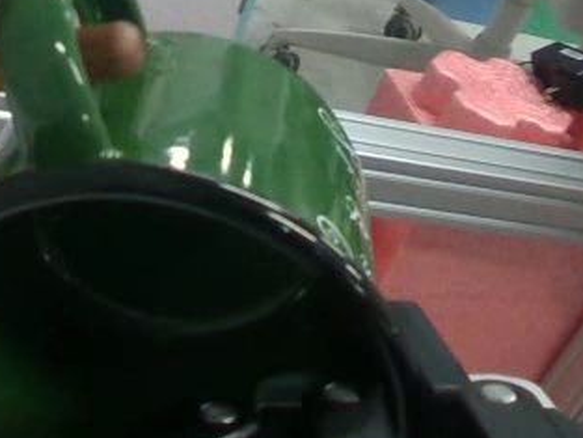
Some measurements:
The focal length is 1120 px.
Prompt: Give me the range from the camera to the green mug seen at (148, 289). (in mm) Roughly is fine. Reply in plain English.
Response: I'd say 215mm.

Prompt: Can you tell how far the spot at (511, 105) is from the camera (mm)? Roughly is fine. Reply in plain English.
Response: Approximately 1071mm.

Prompt: From where this photo was taken, how far away is the spot at (103, 424) (mm)? Roughly is fine. Reply in plain English.
Response: 204mm.

Prompt: Depth check: is the spot at (366, 308) in front of the spot at (434, 0) from the camera's point of view?
Response: Yes

Prompt: Is the spot at (542, 10) more distant from the camera than 6100mm?
Response: No

Prompt: Give me the depth of the spot at (567, 56). (in mm) Roughly is fine. Reply in plain English.
Response: 1106mm, roughly.

Prompt: What is the distance between the camera and the spot at (4, 343) (mm)? Roughly is fine. Reply in plain English.
Response: Depth: 199mm.

